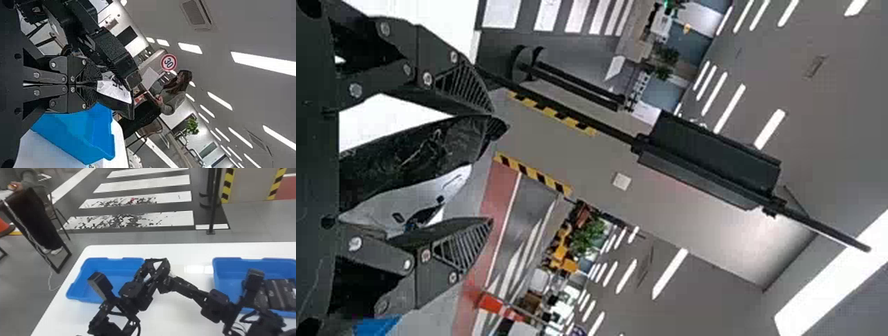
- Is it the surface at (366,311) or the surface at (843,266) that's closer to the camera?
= surface at (366,311)
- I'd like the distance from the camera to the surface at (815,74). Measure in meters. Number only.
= 3.50
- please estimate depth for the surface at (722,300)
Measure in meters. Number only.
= 3.13
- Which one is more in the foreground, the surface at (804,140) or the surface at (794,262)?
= surface at (794,262)
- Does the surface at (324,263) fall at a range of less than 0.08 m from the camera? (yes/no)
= No.
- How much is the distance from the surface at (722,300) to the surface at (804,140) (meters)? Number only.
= 1.86
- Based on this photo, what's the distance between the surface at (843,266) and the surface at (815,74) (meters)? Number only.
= 2.52
